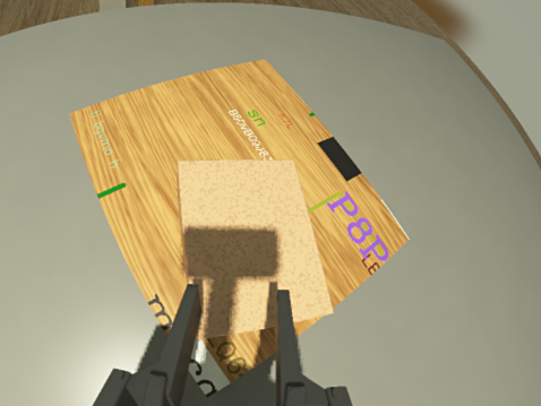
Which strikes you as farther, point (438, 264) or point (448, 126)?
point (448, 126)

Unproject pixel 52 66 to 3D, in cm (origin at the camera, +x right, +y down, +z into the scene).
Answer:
(-23.3, -14.8, 23.4)

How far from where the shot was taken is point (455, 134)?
398 mm

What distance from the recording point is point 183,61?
0.286m

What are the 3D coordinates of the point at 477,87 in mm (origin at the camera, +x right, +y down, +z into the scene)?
(499, -277, 558)

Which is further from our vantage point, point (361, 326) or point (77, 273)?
point (361, 326)

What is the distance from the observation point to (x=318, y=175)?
10.50 inches

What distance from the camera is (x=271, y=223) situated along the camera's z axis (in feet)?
0.652

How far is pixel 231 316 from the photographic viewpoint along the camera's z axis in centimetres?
16.3

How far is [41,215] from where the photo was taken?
0.175m

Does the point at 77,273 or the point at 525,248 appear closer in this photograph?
the point at 77,273

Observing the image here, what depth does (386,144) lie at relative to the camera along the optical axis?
12.66 inches

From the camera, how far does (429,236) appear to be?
279 mm

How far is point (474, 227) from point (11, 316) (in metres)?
0.471

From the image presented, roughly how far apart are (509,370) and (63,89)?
1.920 ft

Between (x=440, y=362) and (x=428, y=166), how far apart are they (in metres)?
0.226

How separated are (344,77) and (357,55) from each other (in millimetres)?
81
